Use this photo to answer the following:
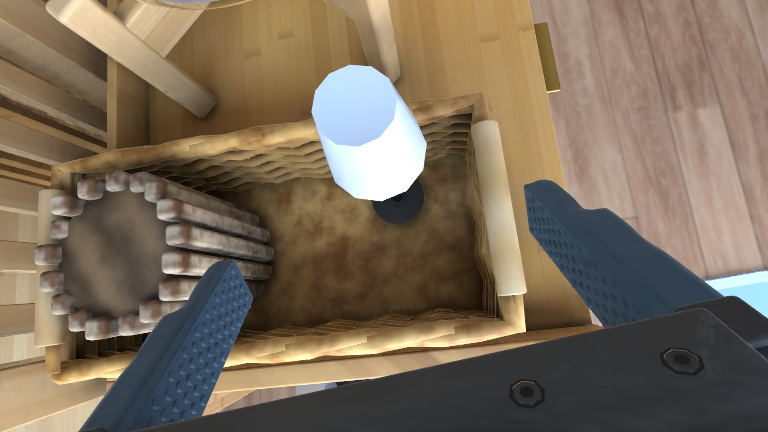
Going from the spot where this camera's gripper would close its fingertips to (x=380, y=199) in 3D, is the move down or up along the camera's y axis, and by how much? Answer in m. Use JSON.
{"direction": "up", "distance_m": 0.019}

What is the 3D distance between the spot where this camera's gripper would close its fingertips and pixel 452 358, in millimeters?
164

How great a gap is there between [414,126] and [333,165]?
0.04 meters

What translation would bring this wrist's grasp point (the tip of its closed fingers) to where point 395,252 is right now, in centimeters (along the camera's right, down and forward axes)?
(1.1, 2.0, 18.0)

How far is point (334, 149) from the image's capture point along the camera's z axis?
16.0cm

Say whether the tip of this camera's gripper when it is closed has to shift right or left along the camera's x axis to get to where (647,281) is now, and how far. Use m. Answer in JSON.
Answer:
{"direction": "right", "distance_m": 0.057}

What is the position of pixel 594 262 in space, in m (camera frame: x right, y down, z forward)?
(0.051, 0.011, 0.097)

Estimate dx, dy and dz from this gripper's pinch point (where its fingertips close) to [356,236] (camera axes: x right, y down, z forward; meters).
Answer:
(-0.022, 0.007, 0.186)

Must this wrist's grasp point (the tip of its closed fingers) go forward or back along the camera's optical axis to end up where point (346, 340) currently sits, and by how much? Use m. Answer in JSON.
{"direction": "forward", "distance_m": 0.077}

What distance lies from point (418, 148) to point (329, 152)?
4.6cm

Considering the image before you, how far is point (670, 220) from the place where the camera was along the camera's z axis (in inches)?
40.60

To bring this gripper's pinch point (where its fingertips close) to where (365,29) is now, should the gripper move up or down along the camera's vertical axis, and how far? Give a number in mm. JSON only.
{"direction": "up", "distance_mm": 144}

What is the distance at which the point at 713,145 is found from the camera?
1046 millimetres

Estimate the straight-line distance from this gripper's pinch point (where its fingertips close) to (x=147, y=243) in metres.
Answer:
0.16

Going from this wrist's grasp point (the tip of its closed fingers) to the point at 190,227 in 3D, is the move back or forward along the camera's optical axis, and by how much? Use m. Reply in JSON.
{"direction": "forward", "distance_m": 0.075}

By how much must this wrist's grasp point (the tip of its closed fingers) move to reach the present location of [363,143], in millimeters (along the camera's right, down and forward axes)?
(-7, -38, -1)

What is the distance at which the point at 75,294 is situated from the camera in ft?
0.77

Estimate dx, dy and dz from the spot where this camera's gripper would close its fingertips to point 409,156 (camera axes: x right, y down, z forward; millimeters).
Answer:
(13, -38, 31)

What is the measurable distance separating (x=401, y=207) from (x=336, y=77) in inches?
7.14

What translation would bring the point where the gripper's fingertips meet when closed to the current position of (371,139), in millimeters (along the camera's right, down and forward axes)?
(-4, -40, -1)
